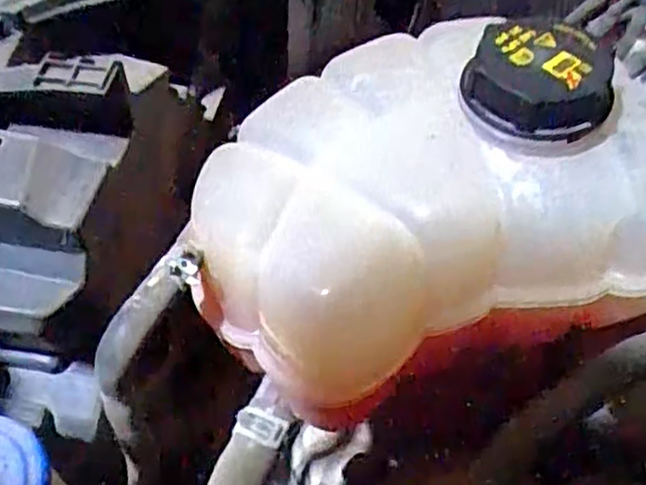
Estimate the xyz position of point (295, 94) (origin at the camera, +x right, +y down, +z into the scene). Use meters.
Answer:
(-0.014, -0.075, 0.368)

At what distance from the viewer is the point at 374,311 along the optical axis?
0.337 metres

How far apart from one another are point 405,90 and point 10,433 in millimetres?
229

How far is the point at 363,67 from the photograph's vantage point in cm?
36.7

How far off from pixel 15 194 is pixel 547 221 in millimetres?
220

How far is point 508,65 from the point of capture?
1.012 ft

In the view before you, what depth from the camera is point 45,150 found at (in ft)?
1.000

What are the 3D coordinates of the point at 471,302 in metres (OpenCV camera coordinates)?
(0.066, 0.027, 0.334)

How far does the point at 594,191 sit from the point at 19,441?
0.806 feet

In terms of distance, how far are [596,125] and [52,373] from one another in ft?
0.903

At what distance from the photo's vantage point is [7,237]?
0.963 feet

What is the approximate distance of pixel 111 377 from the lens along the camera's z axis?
316 mm

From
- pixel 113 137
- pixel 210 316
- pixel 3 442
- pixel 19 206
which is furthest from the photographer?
pixel 210 316

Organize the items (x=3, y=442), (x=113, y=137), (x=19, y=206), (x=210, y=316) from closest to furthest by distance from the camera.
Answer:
(x=3, y=442)
(x=19, y=206)
(x=113, y=137)
(x=210, y=316)

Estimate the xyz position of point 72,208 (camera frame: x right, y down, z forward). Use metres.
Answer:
(-0.104, -0.014, 0.295)

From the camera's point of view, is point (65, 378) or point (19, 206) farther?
point (65, 378)

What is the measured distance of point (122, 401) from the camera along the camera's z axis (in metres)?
0.324

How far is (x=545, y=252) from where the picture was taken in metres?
0.322

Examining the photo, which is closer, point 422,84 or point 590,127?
point 590,127

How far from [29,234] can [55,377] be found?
96mm

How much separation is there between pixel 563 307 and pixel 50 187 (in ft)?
0.759

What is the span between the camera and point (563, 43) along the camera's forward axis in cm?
31.0

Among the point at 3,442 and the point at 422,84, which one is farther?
the point at 422,84
